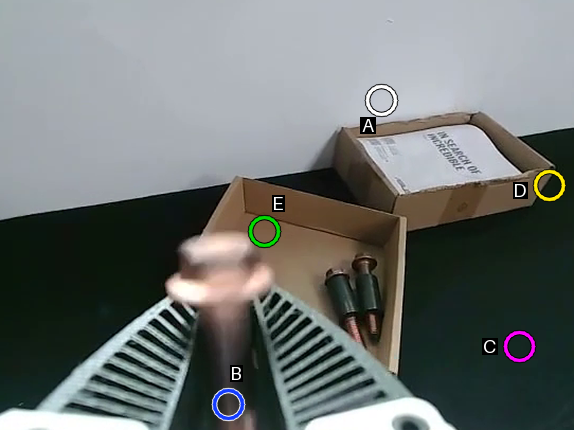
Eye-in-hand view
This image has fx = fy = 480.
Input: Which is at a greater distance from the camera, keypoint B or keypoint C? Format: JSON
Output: {"result": "keypoint C"}
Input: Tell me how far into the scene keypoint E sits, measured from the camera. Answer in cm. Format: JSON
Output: {"result_cm": 44.7}
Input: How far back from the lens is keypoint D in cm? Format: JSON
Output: {"result_cm": 56.6}
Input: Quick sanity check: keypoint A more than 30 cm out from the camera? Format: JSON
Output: {"result": true}
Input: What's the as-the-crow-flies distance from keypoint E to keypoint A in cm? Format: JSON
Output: {"result_cm": 18.6}
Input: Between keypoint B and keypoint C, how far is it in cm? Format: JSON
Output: {"result_cm": 34.5}
